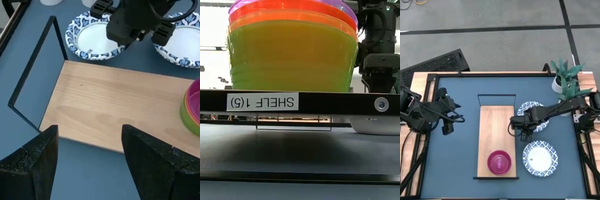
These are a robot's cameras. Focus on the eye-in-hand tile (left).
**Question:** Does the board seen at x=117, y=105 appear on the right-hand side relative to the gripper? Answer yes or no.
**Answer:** yes

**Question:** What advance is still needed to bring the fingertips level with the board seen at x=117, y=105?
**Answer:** Roughly 0.286 m ahead of the tips.

